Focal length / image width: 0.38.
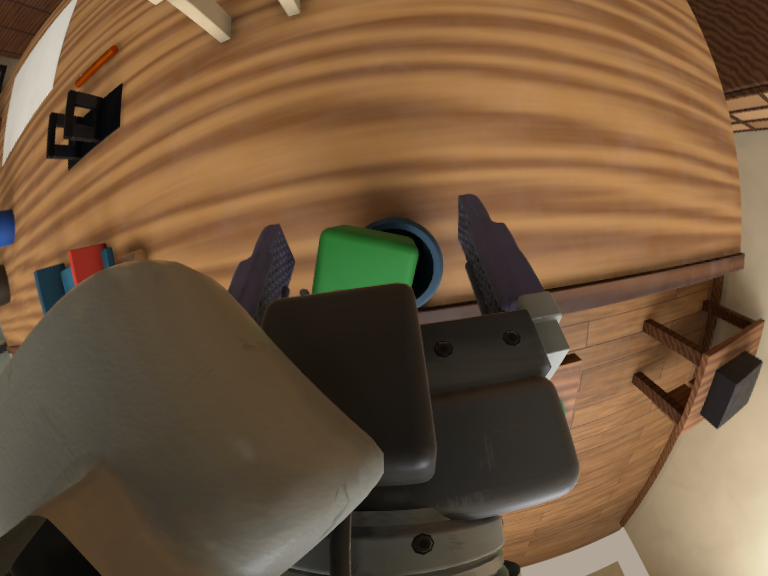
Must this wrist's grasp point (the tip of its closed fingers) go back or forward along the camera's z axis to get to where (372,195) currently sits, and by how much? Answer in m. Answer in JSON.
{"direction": "forward", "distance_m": 0.115}

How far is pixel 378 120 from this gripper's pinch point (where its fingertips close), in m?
0.161

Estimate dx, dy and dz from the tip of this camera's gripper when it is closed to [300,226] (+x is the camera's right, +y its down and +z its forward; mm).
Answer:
(-76, -30, 126)

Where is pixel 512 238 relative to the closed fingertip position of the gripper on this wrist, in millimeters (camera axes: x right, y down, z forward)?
(60, 12, -44)

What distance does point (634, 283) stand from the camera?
0.870ft

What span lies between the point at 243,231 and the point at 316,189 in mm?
93

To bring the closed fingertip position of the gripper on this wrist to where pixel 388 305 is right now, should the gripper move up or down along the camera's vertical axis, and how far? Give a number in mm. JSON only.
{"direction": "down", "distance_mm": 35}

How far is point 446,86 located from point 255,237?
0.250m

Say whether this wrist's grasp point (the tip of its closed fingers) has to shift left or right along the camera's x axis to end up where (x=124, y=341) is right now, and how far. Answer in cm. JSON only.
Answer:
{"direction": "left", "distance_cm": 1.6}

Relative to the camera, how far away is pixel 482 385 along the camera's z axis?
2.46 inches

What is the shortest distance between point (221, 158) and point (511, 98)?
31.4 cm

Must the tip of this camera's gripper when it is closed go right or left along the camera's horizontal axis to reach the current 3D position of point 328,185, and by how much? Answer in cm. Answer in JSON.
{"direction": "left", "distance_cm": 4.7}

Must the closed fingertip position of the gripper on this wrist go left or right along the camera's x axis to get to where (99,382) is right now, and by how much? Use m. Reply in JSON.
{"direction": "left", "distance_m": 0.016}

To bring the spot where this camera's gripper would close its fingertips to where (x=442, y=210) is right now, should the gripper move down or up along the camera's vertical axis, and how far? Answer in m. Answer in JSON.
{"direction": "up", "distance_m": 0.042}

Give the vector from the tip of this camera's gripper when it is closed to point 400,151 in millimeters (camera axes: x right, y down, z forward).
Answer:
(23, -98, 103)

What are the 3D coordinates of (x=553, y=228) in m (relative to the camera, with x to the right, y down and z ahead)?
(0.178, -0.062, 0.267)

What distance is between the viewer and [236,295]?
0.360ft

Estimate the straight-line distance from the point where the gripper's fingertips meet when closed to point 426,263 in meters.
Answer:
0.092

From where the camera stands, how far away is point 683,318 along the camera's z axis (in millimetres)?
1056

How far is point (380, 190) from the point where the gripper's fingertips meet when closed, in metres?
0.129
